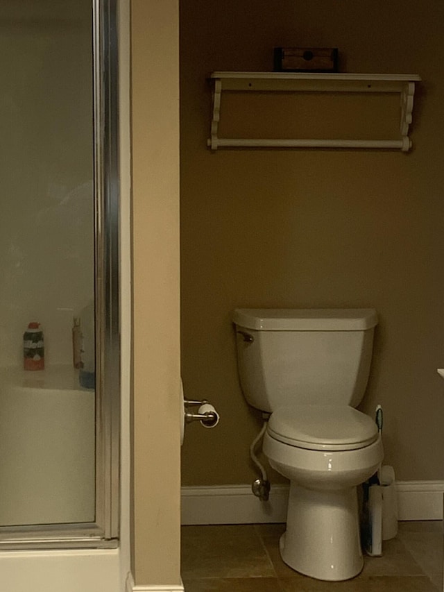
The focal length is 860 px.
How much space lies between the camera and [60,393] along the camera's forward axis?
228 cm

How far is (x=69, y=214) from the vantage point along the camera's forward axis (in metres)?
2.26

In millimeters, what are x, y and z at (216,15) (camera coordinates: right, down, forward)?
(-20, -969, 2969)

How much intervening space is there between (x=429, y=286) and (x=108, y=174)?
1473mm

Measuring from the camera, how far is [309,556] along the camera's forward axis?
8.86 ft

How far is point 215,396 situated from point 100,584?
40.2 inches

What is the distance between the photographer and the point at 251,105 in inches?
117

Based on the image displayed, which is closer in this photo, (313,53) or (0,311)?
(0,311)

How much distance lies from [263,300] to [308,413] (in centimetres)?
48

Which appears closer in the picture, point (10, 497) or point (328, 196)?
point (10, 497)

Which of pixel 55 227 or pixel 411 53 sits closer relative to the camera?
pixel 55 227

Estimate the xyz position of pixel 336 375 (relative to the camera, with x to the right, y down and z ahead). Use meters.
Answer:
(0.39, 0.27, 2.93)

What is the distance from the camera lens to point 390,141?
3.03m

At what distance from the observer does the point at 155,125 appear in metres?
1.98

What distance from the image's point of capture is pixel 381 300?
10.2 ft

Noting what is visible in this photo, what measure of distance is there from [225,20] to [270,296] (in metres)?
0.97

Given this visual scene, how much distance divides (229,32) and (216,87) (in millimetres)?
245

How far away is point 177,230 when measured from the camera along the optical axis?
200 centimetres

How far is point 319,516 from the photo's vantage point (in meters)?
2.68

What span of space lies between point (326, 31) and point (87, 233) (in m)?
1.30

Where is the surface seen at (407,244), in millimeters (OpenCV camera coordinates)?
(673, -186, 3111)
